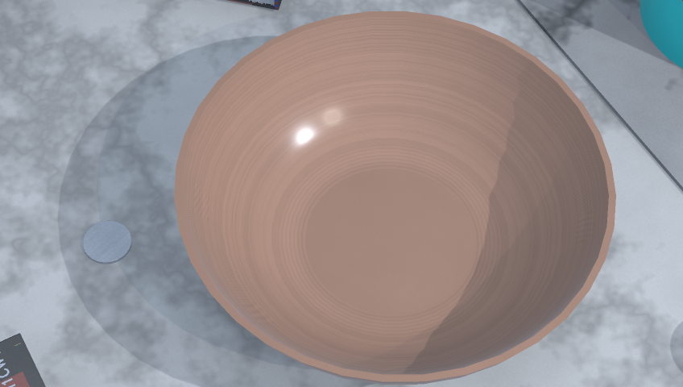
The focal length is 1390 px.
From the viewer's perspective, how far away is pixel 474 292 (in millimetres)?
600

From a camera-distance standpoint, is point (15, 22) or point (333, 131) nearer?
point (333, 131)

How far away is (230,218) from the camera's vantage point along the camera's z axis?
0.600 m

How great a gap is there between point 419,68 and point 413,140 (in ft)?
0.108

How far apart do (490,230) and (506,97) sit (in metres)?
0.060

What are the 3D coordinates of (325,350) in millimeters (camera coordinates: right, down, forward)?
(-6, 64, 568)

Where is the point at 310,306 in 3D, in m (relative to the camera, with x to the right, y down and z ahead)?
(-0.013, 0.048, 0.594)

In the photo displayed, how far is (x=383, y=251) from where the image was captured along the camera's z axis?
0.611m

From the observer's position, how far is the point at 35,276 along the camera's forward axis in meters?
0.606

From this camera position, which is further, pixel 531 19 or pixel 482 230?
pixel 531 19

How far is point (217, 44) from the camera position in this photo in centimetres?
67.7

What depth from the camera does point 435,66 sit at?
63.3 centimetres

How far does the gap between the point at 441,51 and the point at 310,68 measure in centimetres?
6.0

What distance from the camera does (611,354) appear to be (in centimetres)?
59.0

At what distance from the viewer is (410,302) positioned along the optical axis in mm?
597

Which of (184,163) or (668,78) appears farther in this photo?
(668,78)

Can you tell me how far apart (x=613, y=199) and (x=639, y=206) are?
0.064 metres
